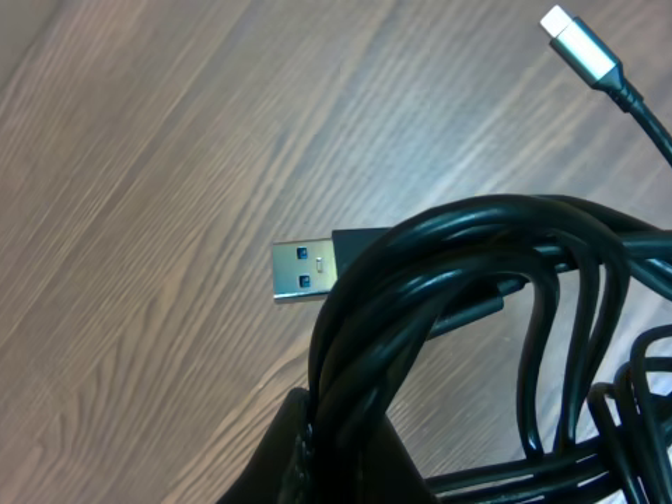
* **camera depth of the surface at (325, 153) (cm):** 36
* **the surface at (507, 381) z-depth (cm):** 33
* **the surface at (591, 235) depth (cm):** 8
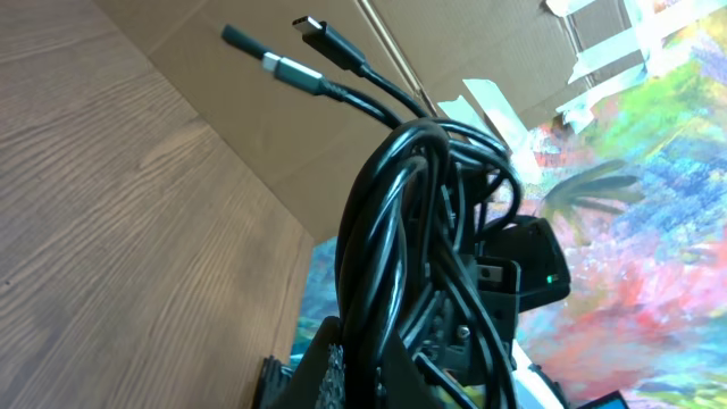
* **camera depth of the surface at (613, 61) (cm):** 77
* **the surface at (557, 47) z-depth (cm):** 76
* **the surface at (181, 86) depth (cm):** 79
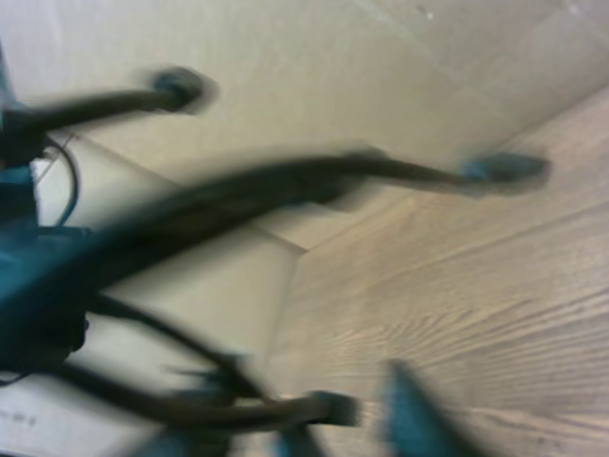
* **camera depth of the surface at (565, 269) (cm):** 43
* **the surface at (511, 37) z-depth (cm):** 46
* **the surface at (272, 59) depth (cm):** 59
